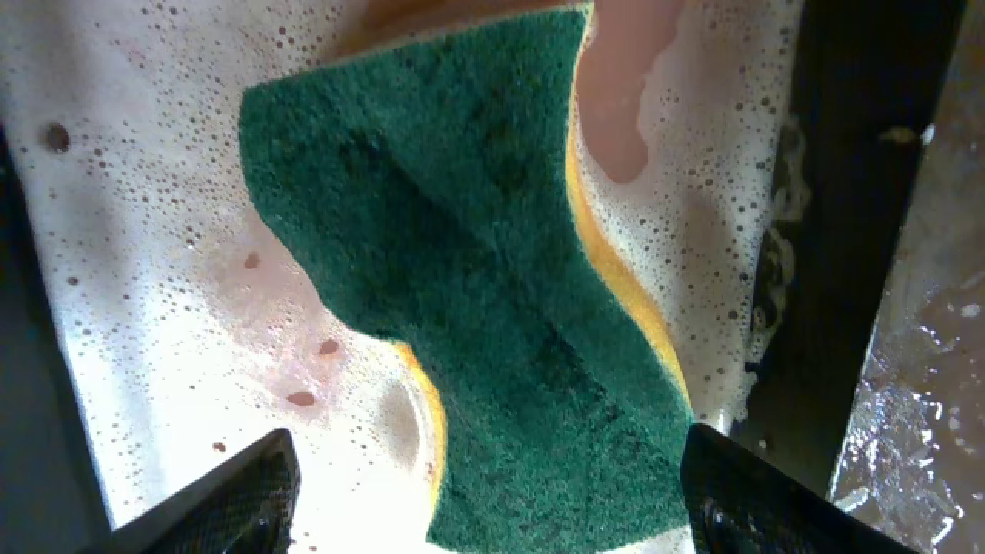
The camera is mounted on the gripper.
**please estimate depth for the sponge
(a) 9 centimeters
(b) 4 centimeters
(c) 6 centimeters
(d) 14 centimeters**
a

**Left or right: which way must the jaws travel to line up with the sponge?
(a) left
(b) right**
a

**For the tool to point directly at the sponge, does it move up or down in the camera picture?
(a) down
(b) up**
b

